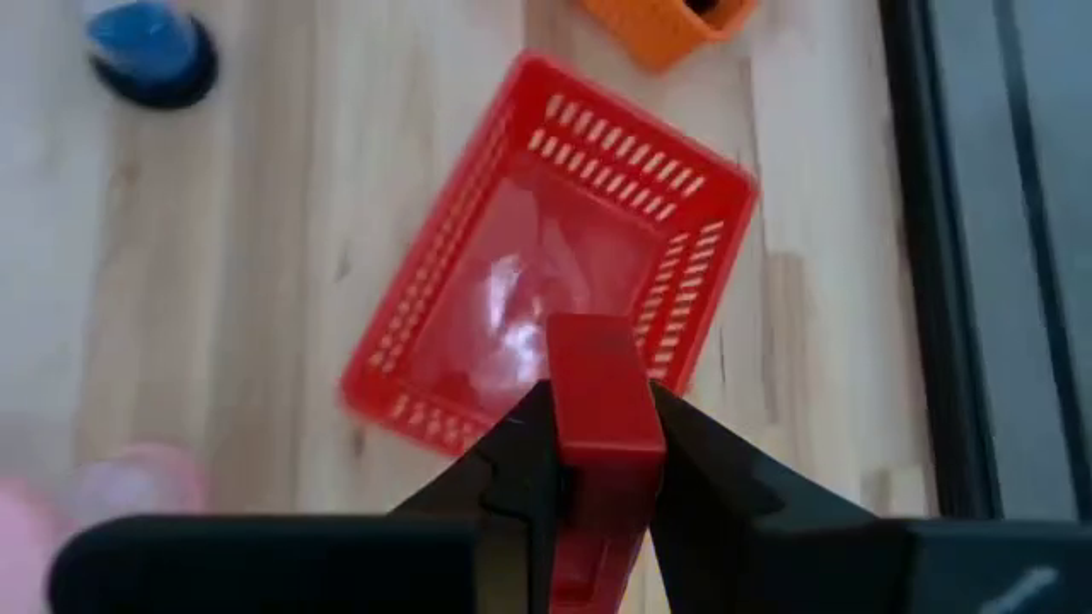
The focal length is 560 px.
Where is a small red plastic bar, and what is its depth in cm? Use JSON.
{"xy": [611, 444], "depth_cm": 8.1}
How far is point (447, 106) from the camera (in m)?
0.264
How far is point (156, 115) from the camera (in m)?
0.232
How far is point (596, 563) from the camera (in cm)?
9.1
